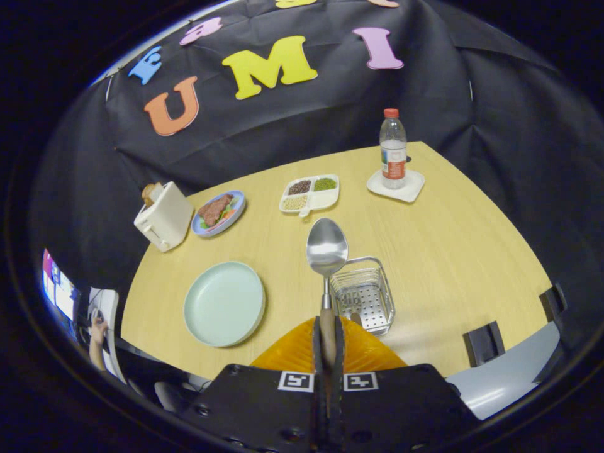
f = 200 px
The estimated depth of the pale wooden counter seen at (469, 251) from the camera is 28 cm.
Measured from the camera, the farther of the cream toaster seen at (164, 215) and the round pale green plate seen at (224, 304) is the cream toaster.
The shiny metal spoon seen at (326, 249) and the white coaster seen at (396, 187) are 37 cm apart.
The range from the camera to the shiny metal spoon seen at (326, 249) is 18 cm.
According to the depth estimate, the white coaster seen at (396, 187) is 46 cm from the camera.
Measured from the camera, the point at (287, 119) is 76 cm away.
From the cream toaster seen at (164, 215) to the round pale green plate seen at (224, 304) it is 37 cm.
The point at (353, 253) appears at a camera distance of 38 cm.
